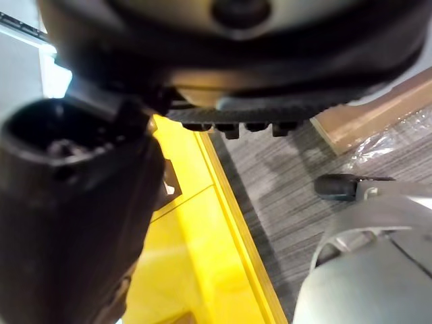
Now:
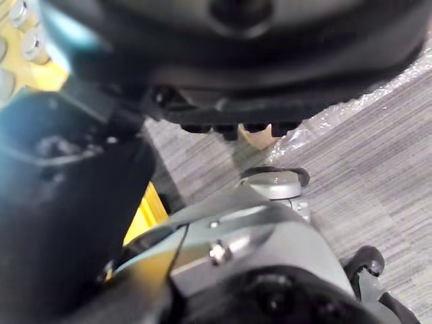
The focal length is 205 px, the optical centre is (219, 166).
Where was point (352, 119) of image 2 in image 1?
out of view
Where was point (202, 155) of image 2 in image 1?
[272, 160]
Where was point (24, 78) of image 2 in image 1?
hidden
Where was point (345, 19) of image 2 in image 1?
on the gripper
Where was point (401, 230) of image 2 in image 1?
out of view
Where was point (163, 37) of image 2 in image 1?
on the gripper
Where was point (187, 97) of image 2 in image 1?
on the gripper
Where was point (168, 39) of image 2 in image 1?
on the gripper
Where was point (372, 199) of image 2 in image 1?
out of view
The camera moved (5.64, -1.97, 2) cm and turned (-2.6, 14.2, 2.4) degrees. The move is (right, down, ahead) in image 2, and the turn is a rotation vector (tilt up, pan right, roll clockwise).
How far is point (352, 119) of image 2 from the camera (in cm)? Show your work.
Same point in image 1: out of view, so can't triangulate
Depth ≈ 54.2 cm
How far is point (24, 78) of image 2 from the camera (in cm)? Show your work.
Same point in image 1: hidden, so can't triangulate
Depth ≈ 58.3 cm
